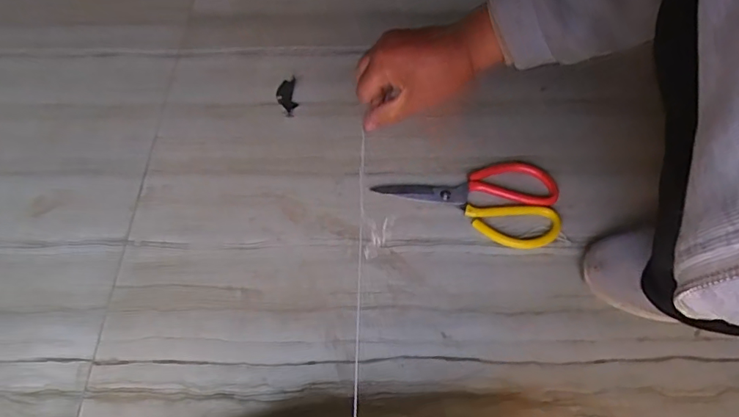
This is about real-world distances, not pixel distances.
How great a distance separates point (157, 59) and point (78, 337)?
1.249 ft

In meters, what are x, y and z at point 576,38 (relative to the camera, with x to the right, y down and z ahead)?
(0.156, -0.128, 0.374)

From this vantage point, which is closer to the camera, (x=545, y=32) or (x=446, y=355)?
(x=545, y=32)

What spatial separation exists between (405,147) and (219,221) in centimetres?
23.2

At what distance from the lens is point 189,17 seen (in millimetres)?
722

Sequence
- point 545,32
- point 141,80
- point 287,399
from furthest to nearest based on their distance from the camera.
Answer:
point 141,80 > point 287,399 > point 545,32

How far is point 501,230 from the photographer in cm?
53.6

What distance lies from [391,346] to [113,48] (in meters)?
0.550

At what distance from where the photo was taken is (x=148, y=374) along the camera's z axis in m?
0.464

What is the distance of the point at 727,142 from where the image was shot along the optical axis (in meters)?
0.160

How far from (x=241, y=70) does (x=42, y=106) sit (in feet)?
0.823

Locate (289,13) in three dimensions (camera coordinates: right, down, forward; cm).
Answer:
(-11.7, -28.4, 72.5)

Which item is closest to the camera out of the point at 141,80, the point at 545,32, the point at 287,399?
the point at 545,32

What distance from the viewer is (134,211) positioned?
55.1 centimetres

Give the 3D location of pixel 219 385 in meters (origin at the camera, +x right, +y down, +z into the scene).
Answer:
(-0.138, 0.163, 0.458)

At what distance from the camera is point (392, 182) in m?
0.573

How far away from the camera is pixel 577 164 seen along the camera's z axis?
1.953ft

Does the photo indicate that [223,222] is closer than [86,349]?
No

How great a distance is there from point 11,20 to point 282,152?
454mm

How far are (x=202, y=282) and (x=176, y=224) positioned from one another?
0.258ft

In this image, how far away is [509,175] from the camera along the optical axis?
0.569 meters

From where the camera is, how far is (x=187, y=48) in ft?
2.242

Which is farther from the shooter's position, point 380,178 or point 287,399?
point 380,178
